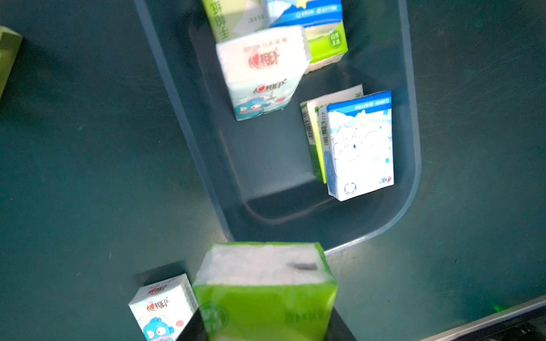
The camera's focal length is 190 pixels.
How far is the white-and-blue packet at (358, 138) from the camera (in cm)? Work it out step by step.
True size ~ 7.4 cm
Edges: (354, 99), (364, 193)
Apparent size = sqrt((364 - 354)**2 + (193 - 99)**2) = 95 px
Depth = focal length * true size / apparent size = 190 * 7.4 / 95 = 14.8 cm
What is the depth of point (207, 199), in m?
0.203
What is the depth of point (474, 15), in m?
0.196
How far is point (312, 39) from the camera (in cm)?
15.7
